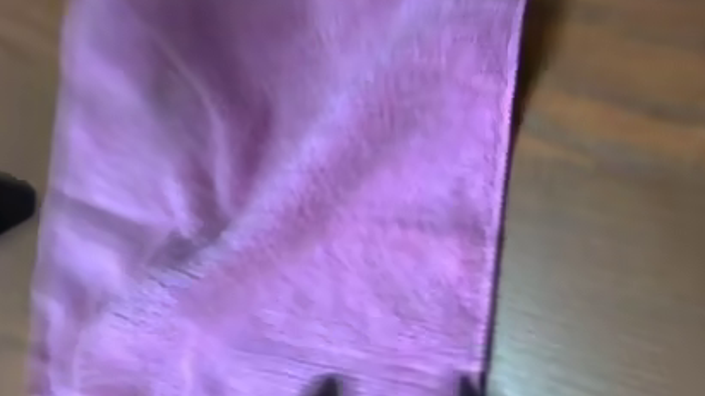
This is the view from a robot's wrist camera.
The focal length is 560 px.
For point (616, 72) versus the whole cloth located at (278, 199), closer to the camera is point (616, 72).
